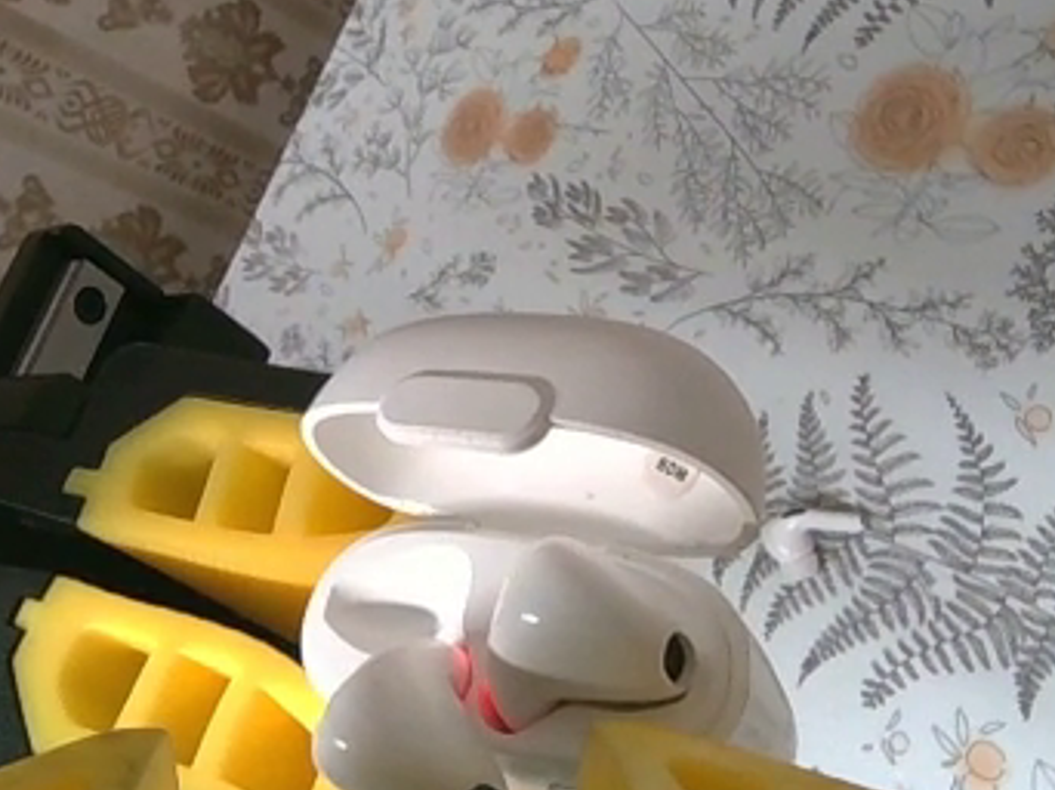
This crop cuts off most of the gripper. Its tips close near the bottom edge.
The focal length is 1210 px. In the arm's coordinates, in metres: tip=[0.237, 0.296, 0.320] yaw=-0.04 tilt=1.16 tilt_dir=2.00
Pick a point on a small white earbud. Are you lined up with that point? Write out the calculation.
Small white earbud: at (399, 745)
Spot straight below the gripper: (423, 785)
Gap right in the picture ~ -0.002 m
Gap up in the picture ~ 0.003 m
Picture right, in the arm's axes = (cos(yaw), sin(yaw)) = (cos(-0.04), sin(-0.04)) = (0.999, -0.040)
Picture up, in the arm's axes = (-sin(yaw), cos(yaw)) = (0.040, 0.999)
Move = gap right * picture right + gap up * picture up = -0.002 * (0.999, -0.040) + 0.003 * (0.040, 0.999) = (-0.002, 0.003) m
New position = tip + move = (0.237, 0.296) + (-0.002, 0.003) = (0.235, 0.299) m
Length of the move = sqrt((-0.002)**2 + 0.003**2) = 0.004 m
Lined up (within 0.02 m)? 0.004 < 0.02, so yes
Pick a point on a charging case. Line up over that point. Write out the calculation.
Charging case: at (572, 436)
Spot straight below the gripper: (423, 785)
Gap right in the picture ~ 0.017 m
Gap up in the picture ~ 0.025 m
Picture right, in the arm's axes = (cos(yaw), sin(yaw)) = (cos(-0.04), sin(-0.04)) = (0.999, -0.040)
Picture up, in the arm's axes = (-sin(yaw), cos(yaw)) = (0.040, 0.999)
Move = gap right * picture right + gap up * picture up = 0.017 * (0.999, -0.040) + 0.025 * (0.040, 0.999) = (0.018, 0.024) m
New position = tip + move = (0.237, 0.296) + (0.018, 0.024) = (0.255, 0.320) m
Length of the move = sqrt(0.018**2 + 0.024**2) = 0.030 m
Lined up to begin with (within 0.02 m)? 0.030 >= 0.02, so no
